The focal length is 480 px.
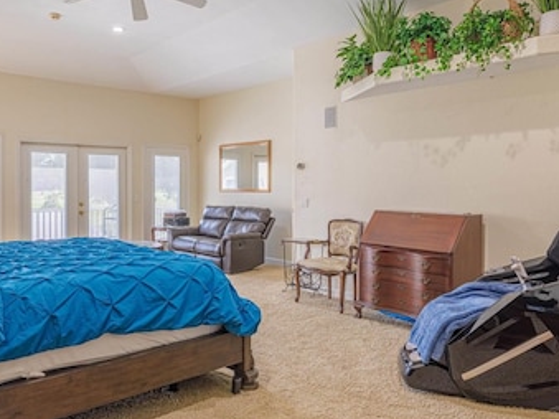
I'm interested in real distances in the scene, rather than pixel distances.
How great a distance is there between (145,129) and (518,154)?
19.2ft

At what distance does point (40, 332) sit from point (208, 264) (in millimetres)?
1119

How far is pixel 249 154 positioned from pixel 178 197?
1.67 m

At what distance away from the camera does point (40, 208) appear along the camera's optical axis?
6.94 m

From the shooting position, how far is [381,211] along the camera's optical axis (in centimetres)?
495

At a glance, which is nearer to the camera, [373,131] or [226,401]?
[226,401]

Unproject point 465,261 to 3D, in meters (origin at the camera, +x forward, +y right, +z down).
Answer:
(4.34, 1.58, 0.44)

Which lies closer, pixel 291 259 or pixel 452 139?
pixel 452 139

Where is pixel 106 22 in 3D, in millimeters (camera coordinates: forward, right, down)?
(5450, -2092, -2256)

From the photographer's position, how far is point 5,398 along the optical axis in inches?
82.6

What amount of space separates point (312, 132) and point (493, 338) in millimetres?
3516

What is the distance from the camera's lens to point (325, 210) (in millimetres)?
5808

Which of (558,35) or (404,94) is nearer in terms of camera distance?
(558,35)

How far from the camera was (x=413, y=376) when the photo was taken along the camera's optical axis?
3194 millimetres

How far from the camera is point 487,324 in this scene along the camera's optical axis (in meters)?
2.91

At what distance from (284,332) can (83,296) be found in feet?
7.37

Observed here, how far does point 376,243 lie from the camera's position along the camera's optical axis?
4.69 metres

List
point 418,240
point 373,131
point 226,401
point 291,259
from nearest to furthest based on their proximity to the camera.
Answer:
1. point 226,401
2. point 418,240
3. point 373,131
4. point 291,259

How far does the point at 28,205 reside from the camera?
22.2ft

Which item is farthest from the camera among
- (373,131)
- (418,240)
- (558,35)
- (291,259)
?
(291,259)

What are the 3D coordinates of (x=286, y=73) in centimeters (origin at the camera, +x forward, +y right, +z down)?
(715, 7, -205)

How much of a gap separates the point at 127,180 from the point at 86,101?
1.47 m

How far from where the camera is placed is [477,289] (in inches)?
138
